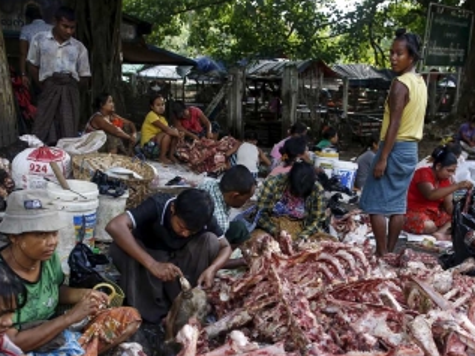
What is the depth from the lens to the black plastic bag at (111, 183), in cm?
584.8
